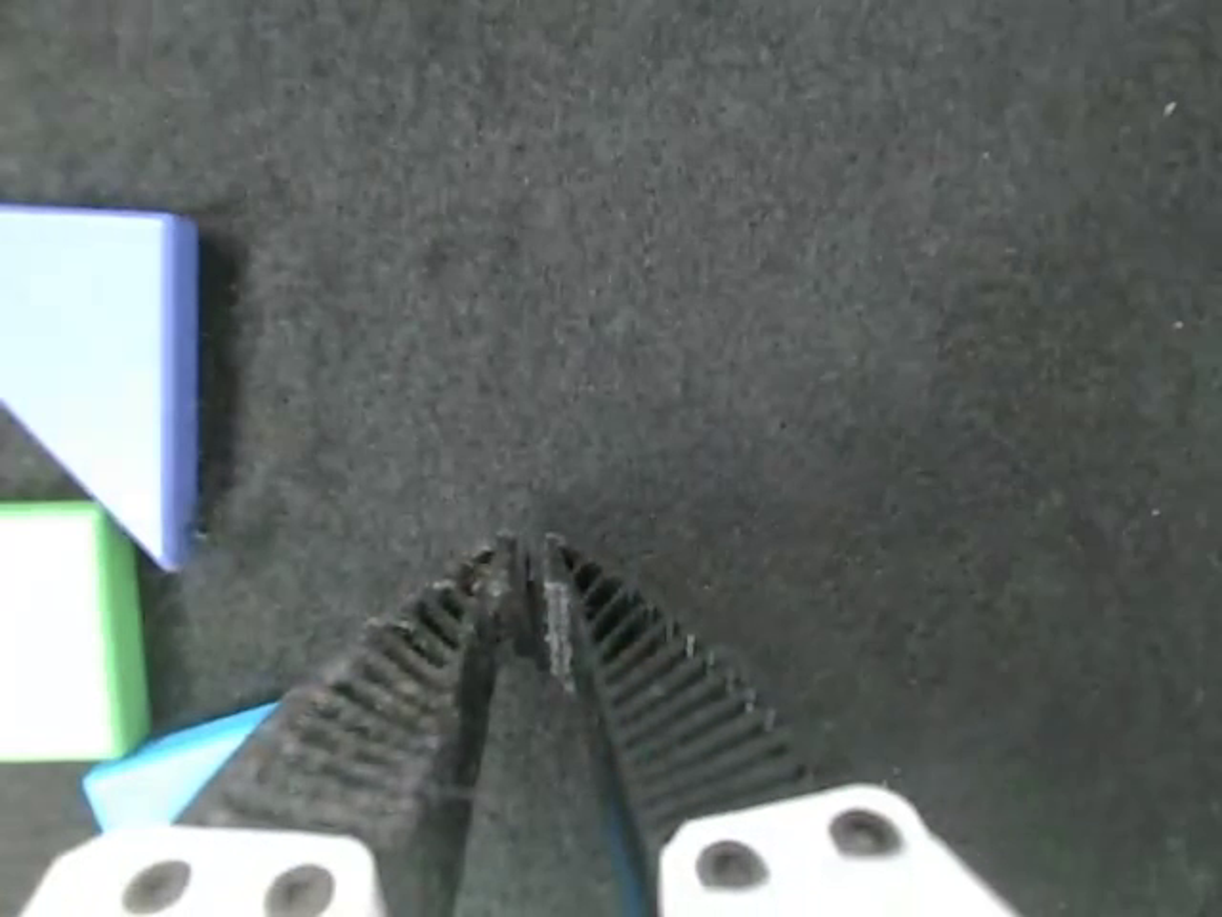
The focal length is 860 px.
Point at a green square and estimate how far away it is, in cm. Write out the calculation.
Position in the image: (67, 633)
Edges: (75, 501), (75, 761)
Span in pixels = 761 - 501 = 260 px
Real span ≈ 3.6 cm
Depth = focal length * real span / span in pixels = 860 * 3.6 / 260 = 11.9 cm
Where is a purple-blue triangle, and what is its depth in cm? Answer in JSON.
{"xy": [107, 362], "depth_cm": 11.7}
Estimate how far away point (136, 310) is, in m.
0.117
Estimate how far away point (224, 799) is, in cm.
8.0
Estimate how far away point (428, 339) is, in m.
0.124
